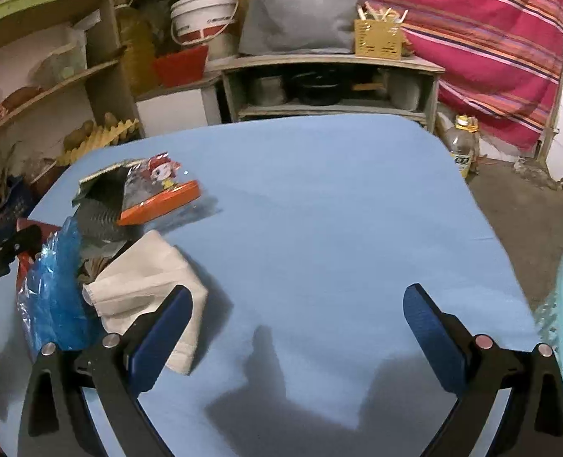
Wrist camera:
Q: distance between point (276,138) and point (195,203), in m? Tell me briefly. About 0.15 meters.
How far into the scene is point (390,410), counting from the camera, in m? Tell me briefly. Roughly 0.11 meters from the viewpoint.
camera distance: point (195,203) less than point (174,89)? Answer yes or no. yes
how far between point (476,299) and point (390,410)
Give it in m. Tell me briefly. My estimate is 0.10 meters.
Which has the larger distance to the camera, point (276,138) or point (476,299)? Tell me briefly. Point (276,138), I'd say.
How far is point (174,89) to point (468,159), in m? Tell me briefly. Just about 1.23 meters.
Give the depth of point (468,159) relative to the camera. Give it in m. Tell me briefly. Estimated at 0.89 meters.
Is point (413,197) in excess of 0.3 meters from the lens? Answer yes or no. no
